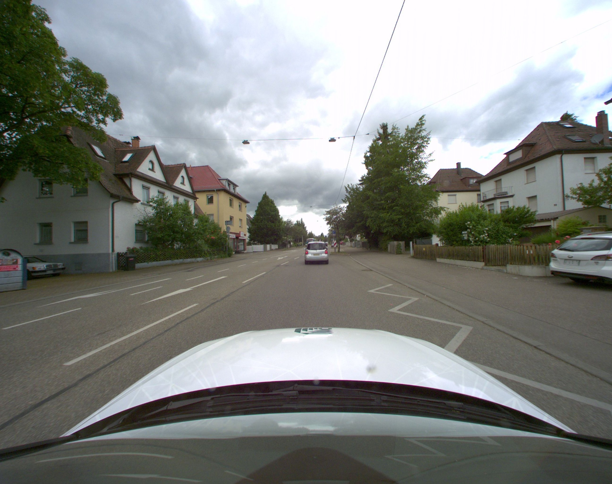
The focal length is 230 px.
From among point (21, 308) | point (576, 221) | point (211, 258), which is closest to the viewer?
point (21, 308)

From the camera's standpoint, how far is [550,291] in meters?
5.89

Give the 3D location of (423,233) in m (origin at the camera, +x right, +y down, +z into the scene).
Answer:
(12.41, -0.82, 25.03)

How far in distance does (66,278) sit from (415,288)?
61.9 feet

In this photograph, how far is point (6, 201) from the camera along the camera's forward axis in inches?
519

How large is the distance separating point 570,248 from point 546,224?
477 inches

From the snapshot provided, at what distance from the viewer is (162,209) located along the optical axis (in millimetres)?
17815

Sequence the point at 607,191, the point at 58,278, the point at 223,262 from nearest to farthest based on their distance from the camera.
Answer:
the point at 607,191 → the point at 58,278 → the point at 223,262

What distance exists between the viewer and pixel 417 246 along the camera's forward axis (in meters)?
16.8

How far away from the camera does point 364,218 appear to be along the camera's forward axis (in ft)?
85.3

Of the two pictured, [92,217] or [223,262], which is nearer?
[92,217]

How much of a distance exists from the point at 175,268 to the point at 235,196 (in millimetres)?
21502

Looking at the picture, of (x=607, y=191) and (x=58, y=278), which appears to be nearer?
(x=607, y=191)

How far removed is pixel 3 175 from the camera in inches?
440

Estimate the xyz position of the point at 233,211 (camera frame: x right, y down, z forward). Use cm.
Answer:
(-1204, -452, 3587)

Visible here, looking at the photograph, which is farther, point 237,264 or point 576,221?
point 237,264

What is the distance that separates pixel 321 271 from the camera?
479 inches

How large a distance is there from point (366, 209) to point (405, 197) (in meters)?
4.10

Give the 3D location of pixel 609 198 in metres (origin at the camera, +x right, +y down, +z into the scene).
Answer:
(17.63, -2.47, 13.49)

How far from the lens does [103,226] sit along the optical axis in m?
15.3

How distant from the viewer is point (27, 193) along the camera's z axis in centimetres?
1586

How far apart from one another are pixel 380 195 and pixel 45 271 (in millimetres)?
26702

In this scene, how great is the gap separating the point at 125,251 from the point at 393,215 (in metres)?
22.5
